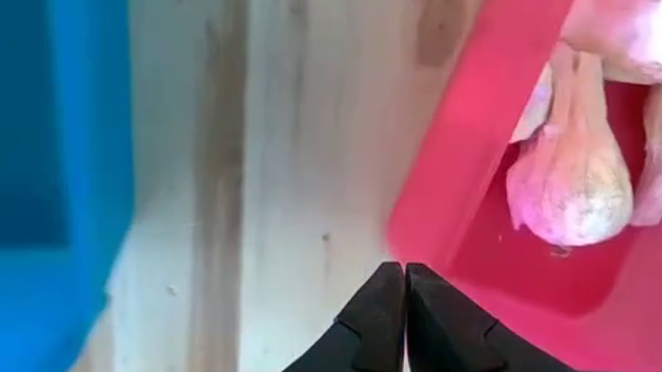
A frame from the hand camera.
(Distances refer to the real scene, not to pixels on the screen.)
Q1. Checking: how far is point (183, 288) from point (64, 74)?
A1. ~79 mm

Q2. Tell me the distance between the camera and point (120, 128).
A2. ~151 mm

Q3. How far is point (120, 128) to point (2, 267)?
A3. ~58 mm

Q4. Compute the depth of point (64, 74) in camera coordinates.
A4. ~148 mm

